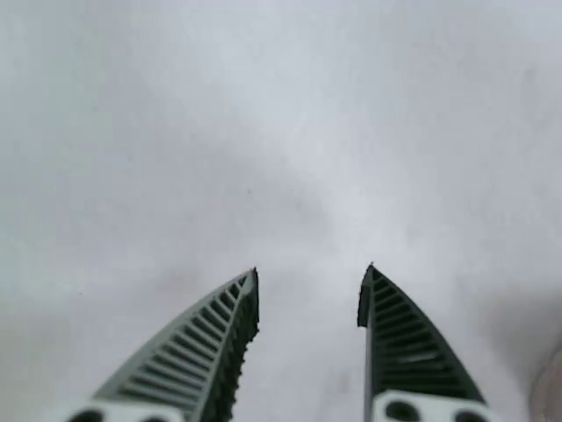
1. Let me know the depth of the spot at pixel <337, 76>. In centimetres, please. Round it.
14 cm
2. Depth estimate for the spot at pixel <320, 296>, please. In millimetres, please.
146 mm
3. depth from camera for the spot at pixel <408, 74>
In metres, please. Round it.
0.15 m
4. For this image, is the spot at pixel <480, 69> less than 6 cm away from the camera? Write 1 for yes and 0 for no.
0
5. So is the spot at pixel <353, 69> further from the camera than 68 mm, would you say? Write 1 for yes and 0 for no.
1
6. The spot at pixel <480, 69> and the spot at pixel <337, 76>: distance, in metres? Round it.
0.05 m
